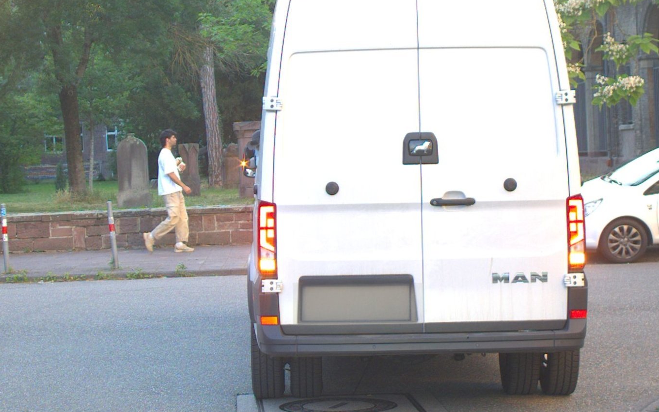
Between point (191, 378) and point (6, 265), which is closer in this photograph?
point (191, 378)

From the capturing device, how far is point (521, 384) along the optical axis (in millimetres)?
10456

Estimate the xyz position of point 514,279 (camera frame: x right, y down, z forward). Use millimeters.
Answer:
(1048, 415, 9438)

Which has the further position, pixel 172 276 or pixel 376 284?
pixel 172 276

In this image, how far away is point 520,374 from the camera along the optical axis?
1051 centimetres

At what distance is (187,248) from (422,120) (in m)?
16.4

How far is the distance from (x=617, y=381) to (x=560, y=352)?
7.15 feet

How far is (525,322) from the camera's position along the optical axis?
9421 millimetres

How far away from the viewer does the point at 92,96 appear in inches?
1815

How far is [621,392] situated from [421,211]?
7.80 ft

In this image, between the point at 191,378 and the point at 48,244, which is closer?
the point at 191,378

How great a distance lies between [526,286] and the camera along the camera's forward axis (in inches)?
371

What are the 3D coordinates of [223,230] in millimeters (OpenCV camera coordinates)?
(-1660, 378, 25849)

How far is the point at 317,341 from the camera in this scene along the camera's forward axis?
9437mm

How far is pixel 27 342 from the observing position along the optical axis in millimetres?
14294

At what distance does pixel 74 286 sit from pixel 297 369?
38.5 feet

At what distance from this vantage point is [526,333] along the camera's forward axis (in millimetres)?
9414

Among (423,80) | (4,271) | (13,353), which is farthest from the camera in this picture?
(4,271)

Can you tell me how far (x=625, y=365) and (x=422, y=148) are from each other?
3.61 meters

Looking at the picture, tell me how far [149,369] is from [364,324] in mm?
3300

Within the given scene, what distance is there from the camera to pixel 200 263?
23220 millimetres

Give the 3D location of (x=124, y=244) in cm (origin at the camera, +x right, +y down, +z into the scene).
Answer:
(-321, 59, 2584)

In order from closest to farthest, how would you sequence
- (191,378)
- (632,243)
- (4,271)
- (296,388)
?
(296,388), (191,378), (632,243), (4,271)
